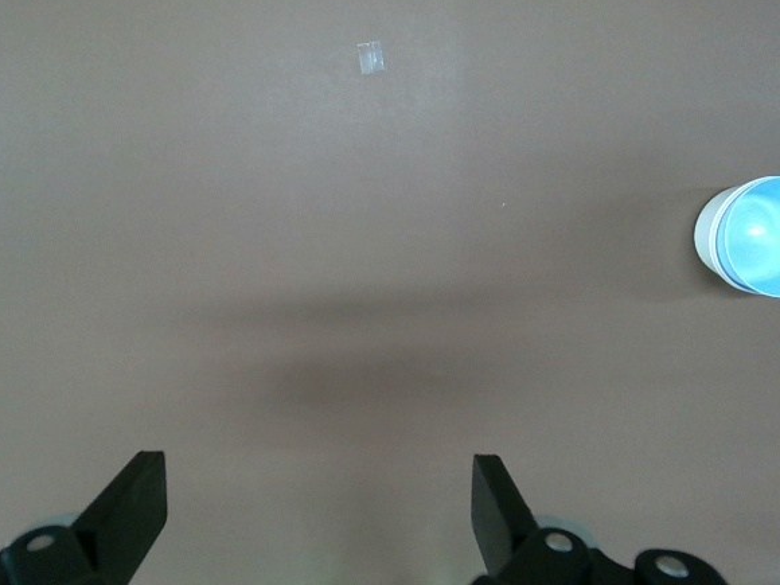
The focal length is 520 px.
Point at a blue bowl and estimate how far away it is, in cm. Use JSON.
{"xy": [748, 234], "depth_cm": 54.0}
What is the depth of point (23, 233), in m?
0.57
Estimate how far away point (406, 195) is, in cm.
56.1
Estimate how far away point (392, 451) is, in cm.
61.7
